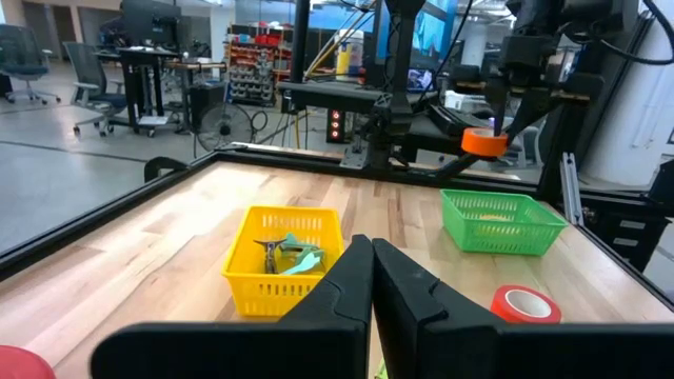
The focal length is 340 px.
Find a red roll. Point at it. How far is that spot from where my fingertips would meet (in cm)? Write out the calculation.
Where the fingertips would meet: pixel (371, 252), depth ≈ 11.0 cm
Red roll: pixel (520, 304), depth ≈ 36.9 cm
Ahead = object depth - fingertip depth = 36.9 - 11.0 = 25.9 cm
Right of the fingertips ≈ 18.7 cm
Down from the fingertips ≈ 10.3 cm
Total distance = √(ahead² + right² + down²) = √(25.9² + 18.7² + 10.3²) = 33.6 cm
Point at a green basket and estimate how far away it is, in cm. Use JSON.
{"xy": [497, 222], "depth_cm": 47.9}
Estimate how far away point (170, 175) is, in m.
0.653
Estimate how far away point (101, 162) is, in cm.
267.7
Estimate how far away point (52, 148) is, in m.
2.883
